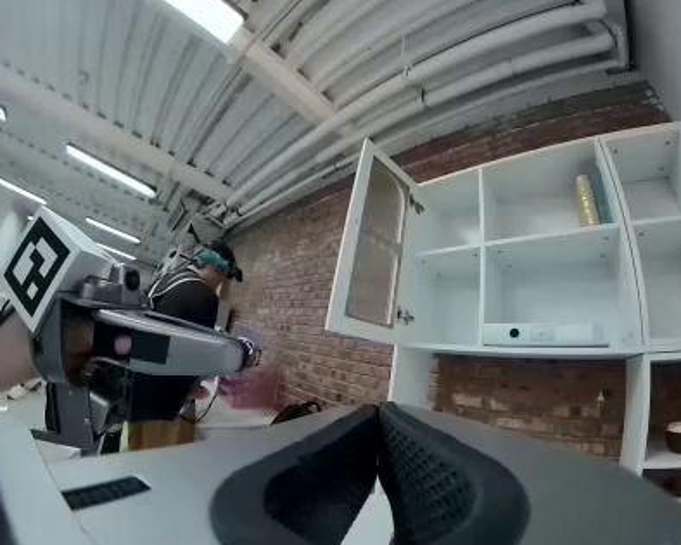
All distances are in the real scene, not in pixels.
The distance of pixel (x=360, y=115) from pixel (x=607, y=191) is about 1.66 metres.
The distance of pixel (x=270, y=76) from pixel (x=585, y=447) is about 2.64 metres.
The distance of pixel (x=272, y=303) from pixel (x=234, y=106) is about 1.93 metres.
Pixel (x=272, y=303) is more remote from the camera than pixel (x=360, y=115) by 0.74 metres.
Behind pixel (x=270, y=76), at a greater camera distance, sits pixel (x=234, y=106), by 0.60 metres.
